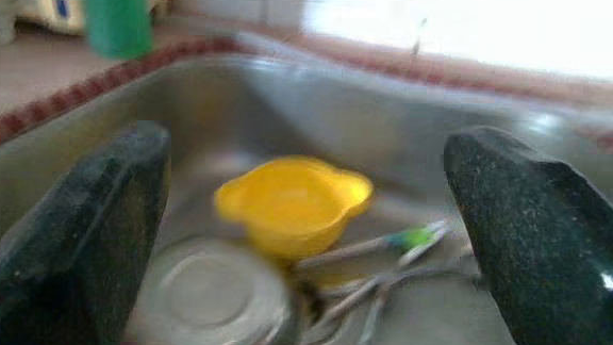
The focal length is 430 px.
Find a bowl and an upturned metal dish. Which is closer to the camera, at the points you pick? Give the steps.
Bowl: at (293, 201), depth ≈ 39.1 cm
Upturned metal dish: at (215, 316), depth ≈ 31.3 cm
Compare the depths: 31.3 < 39.1
Closer to the camera: upturned metal dish
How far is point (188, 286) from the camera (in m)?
0.34
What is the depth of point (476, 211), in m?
0.09
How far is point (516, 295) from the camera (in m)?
0.07
